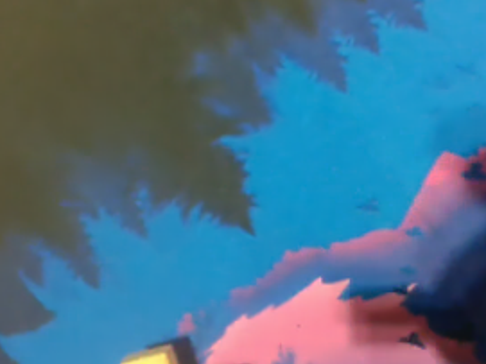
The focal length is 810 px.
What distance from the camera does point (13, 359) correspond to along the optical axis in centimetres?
45.2

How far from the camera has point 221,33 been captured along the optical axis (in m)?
0.42

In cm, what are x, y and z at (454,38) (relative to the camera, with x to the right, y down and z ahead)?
(10.5, -7.1, 40.2)

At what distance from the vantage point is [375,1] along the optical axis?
40.4 cm

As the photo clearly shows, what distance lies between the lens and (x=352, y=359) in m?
0.43

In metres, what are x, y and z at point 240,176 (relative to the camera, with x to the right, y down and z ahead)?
(-0.001, -0.003, 0.424)

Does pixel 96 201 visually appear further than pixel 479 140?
Yes

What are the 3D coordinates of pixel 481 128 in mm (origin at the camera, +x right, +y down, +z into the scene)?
(120, -27, 405)

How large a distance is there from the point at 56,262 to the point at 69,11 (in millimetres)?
133

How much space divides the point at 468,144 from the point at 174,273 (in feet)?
0.55

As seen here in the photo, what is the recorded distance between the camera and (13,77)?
0.43m

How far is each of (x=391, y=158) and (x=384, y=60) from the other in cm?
5.0

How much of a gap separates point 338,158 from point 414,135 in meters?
0.04

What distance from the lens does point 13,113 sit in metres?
0.43

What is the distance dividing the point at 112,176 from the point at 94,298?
6.8 centimetres

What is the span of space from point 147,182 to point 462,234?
16.6 cm

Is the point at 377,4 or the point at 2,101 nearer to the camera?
the point at 377,4

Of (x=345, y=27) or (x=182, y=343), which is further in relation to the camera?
(x=182, y=343)

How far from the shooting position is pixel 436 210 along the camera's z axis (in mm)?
413

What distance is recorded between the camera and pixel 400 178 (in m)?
0.41

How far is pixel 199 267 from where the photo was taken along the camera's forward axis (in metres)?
0.43
